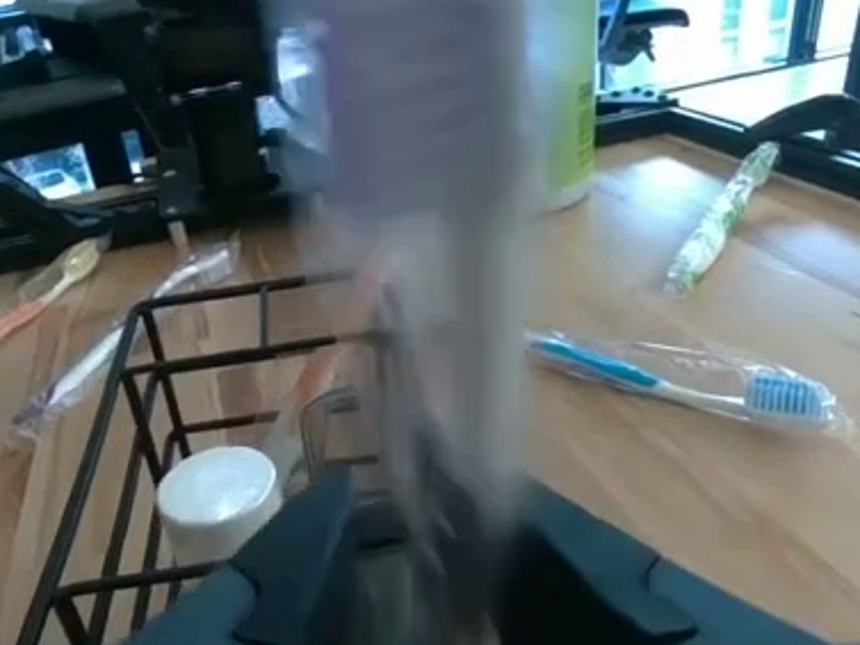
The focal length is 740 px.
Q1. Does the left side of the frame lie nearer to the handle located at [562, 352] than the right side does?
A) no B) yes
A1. A

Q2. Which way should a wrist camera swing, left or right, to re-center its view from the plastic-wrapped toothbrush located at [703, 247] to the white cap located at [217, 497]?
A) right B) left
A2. B

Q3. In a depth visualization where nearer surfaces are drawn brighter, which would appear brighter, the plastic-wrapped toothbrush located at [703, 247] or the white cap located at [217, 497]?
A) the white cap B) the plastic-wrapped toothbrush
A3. A

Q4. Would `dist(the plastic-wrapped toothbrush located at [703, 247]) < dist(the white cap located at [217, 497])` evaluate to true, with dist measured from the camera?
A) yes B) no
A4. B

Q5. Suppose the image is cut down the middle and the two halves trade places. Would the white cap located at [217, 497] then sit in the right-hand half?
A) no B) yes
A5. B

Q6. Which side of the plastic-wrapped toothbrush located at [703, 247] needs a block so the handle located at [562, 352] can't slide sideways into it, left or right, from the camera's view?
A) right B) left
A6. B

